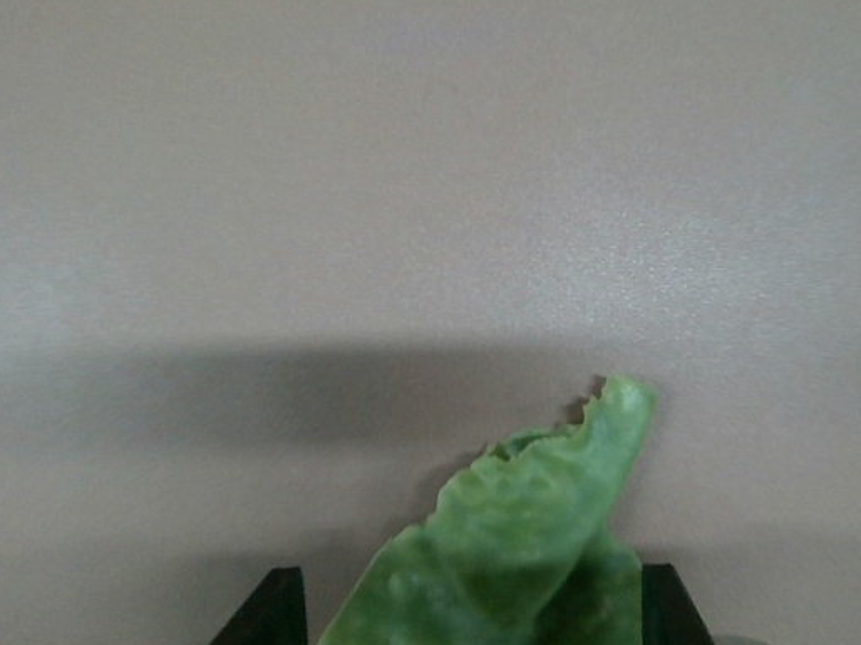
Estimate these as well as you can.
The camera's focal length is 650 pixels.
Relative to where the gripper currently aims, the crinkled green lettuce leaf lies 4 mm right and 7 mm down.
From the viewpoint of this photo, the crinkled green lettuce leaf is 156 mm away.
